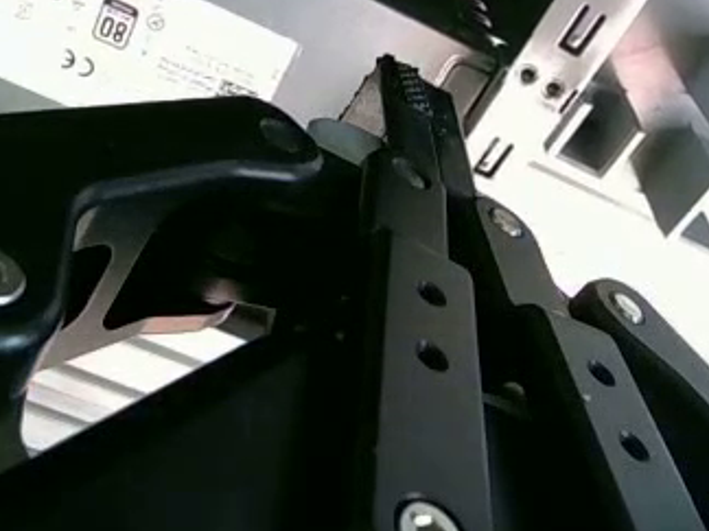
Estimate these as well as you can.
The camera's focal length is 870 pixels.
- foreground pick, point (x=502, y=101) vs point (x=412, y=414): point (x=412, y=414)
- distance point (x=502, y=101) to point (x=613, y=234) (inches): 9.9
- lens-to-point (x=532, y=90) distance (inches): 7.8
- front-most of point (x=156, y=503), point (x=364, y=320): point (x=156, y=503)
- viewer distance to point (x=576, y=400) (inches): 3.5
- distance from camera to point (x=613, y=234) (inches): 17.1
